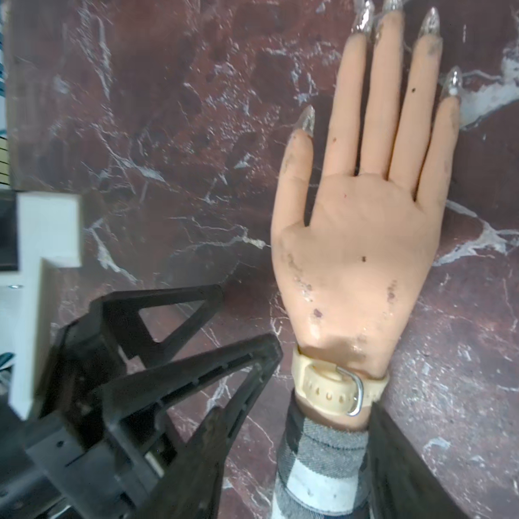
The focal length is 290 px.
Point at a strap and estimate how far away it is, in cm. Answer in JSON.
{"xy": [332, 388], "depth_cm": 14.5}
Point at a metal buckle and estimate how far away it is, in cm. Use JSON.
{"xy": [358, 381], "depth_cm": 14.6}
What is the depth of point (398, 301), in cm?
14.4
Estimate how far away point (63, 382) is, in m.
0.137
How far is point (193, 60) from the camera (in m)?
0.230
